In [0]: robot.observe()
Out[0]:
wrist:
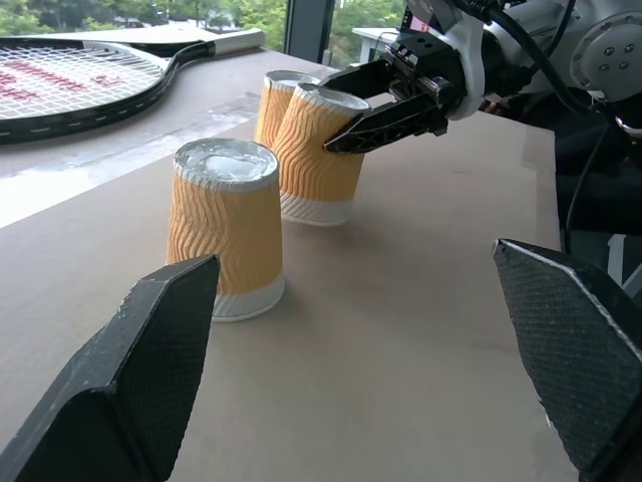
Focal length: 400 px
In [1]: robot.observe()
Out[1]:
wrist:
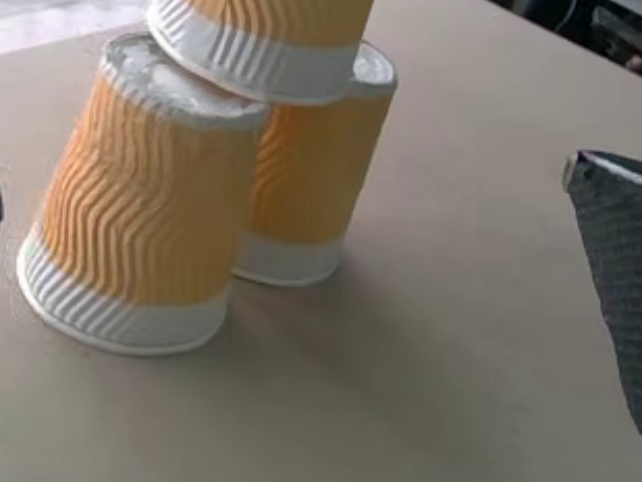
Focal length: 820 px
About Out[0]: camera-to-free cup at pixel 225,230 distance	198 millimeters
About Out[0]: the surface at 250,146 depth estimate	218 millimeters
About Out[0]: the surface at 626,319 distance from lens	63 millimeters
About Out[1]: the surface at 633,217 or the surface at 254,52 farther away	The surface at 254,52
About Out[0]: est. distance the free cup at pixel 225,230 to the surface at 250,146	52 millimeters
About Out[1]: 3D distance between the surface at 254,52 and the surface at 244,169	35 millimeters
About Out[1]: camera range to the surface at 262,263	309 millimeters
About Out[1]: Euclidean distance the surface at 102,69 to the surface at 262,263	106 millimeters
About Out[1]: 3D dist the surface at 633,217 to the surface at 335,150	206 millimeters
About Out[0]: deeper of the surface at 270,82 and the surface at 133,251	The surface at 270,82
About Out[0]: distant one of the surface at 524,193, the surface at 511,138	The surface at 511,138
